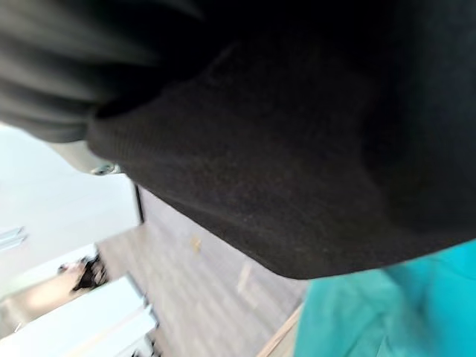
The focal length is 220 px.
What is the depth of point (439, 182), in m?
0.06
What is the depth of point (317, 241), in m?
0.07
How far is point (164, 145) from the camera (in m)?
0.06
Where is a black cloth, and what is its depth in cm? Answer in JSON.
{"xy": [320, 148], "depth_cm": 5.6}
